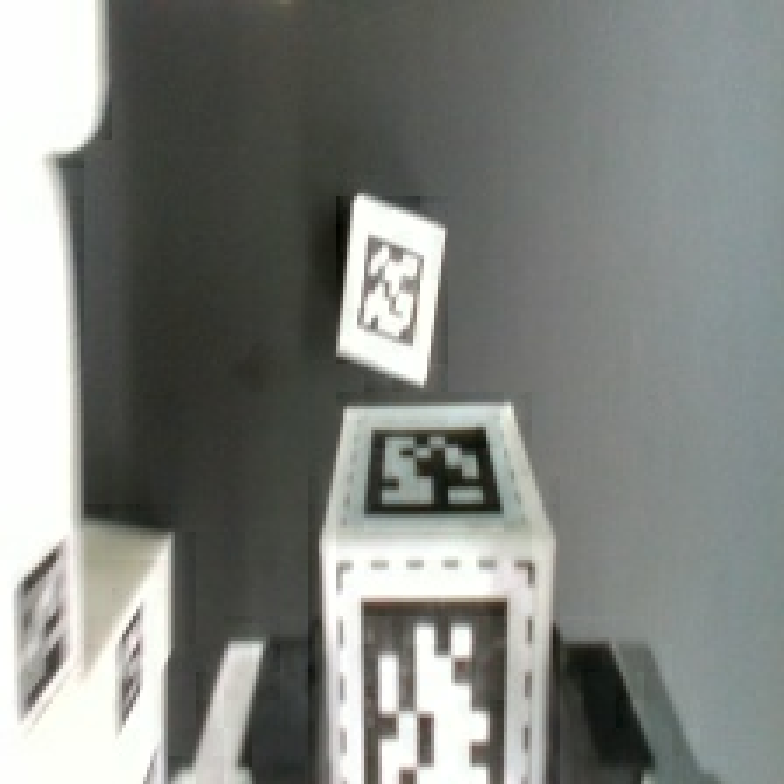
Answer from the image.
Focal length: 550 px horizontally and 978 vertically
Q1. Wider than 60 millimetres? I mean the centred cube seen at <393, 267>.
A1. no

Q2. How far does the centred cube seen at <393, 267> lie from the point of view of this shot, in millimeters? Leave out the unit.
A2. 187

